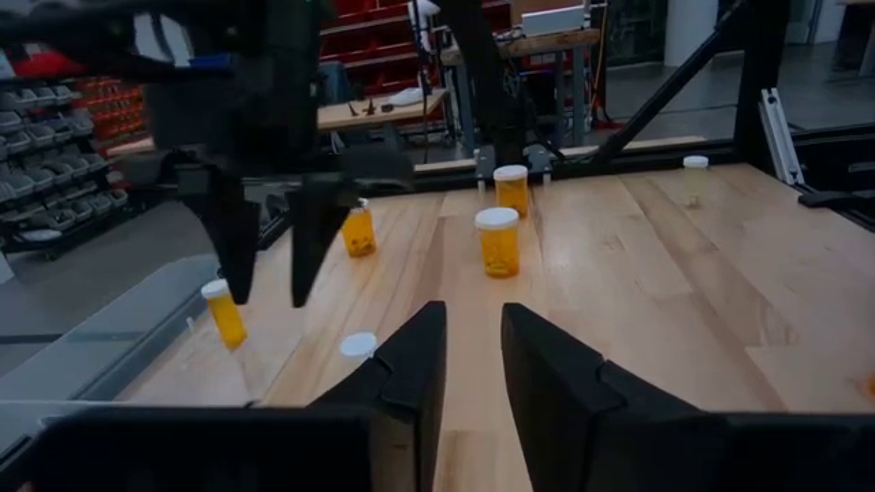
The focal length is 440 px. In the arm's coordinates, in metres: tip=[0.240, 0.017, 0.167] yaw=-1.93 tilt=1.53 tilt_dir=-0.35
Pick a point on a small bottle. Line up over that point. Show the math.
Small bottle: at (496, 220)
Where the gripper would land: below the picture
Error right in the picture: about 0.033 m
Error up in the picture: about 0.339 m
Picture right, in the arm's axes = (cos(yaw), sin(yaw)) = (cos(-1.93), sin(-1.93)) = (-0.352, -0.936)
Picture up, in the arm's axes = (-sin(yaw), cos(yaw)) = (0.936, -0.352)
Move = error right * picture right + error up * picture up = 0.033 * (-0.352, -0.936) + 0.339 * (0.936, -0.352) = (0.306, -0.150) m
Goal = tip + move = (0.240, 0.017) + (0.306, -0.150) = (0.546, -0.133) m
Distance to move = sqrt(0.306^2 + (-0.150)^2) = 0.341 m
Lined up before the move (within 0.02 m)? 0.341 >= 0.02, so no
